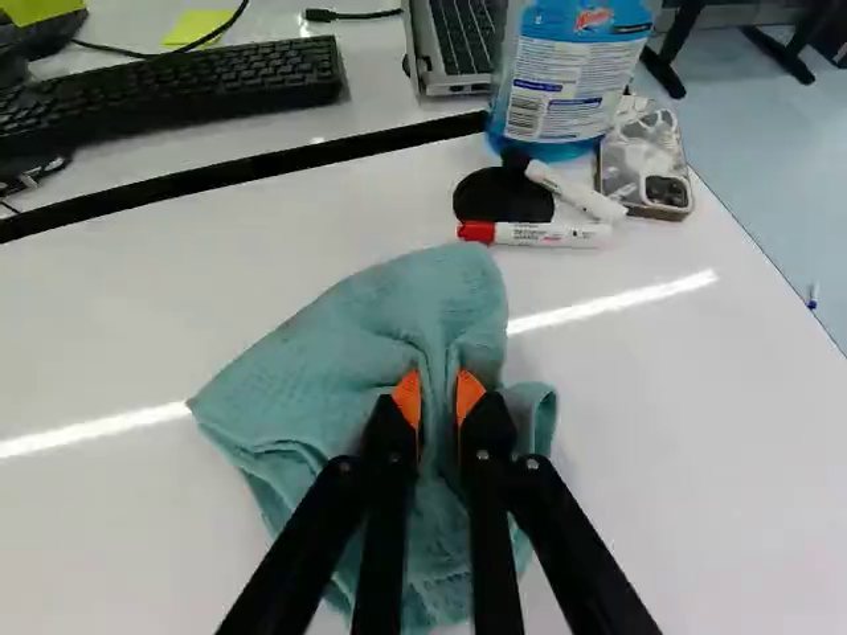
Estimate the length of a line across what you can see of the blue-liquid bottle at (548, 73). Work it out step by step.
Real size ≈ 10.1 cm
Edge pixels: (497, 65), (625, 85)
Size in the image = √((625 − 497)² + (85 − 65)²) = 130 px
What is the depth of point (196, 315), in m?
0.239
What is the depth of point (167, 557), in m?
0.175
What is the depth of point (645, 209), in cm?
26.6
